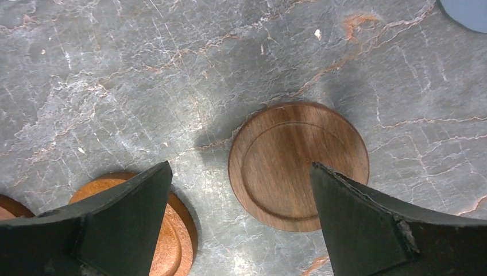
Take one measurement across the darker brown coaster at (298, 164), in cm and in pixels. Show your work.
Physical size ≈ 8.8 cm
Opposite edges: (245, 210), (343, 117)
Size in pixels = sqrt((343 - 245)^2 + (210 - 117)^2) = 135 px
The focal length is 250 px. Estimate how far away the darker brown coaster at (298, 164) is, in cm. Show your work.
Depth = focal length * physical size / size in pixels = 250 * 8.8 / 135 = 16.3 cm
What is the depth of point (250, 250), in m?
0.19
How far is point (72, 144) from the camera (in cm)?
19.3
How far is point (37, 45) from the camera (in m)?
0.17
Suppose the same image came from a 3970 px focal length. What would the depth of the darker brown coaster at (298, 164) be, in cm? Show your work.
Depth = focal length * physical size / size in pixels = 3970 * 8.8 / 135 = 258.8 cm
